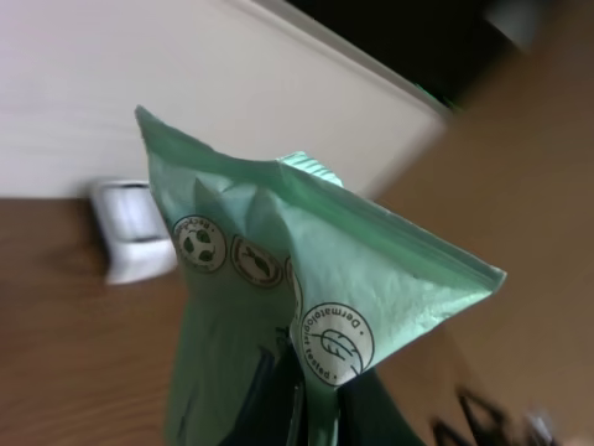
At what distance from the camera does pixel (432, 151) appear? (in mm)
1095mm.

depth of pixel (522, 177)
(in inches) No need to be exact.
The depth is 38in.

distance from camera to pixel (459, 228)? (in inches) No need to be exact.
It's about 42in away.

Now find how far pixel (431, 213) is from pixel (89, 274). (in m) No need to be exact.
0.86m

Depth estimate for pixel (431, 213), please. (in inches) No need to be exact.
The camera is 44in from pixel (431, 213).

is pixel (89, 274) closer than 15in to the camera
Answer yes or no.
no

